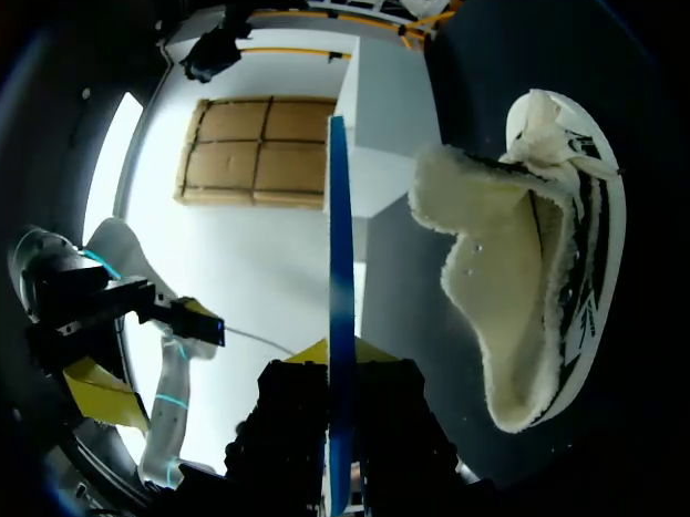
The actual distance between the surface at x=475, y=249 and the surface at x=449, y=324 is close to 0.2 m.
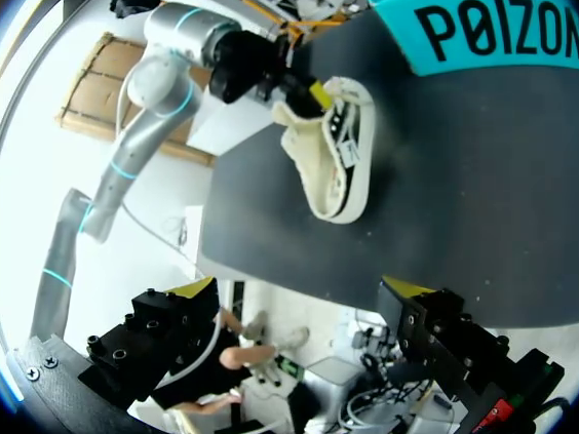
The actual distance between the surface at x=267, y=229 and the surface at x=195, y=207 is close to 1.0 m.
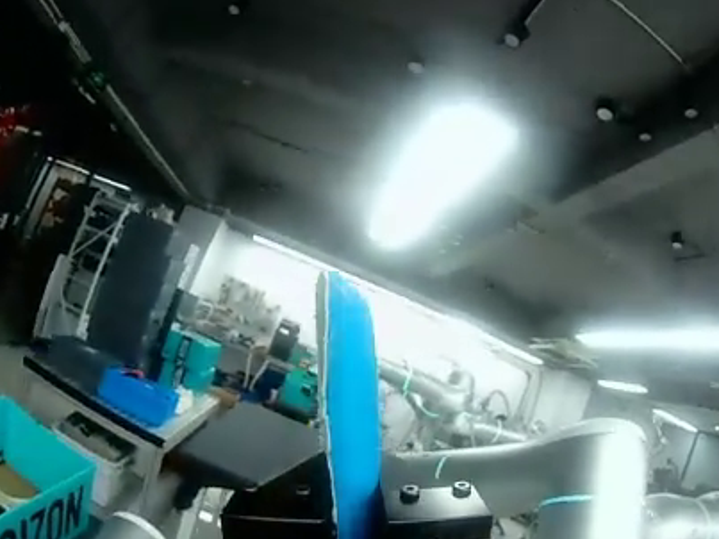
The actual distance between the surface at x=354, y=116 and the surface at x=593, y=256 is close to 2.1 m.
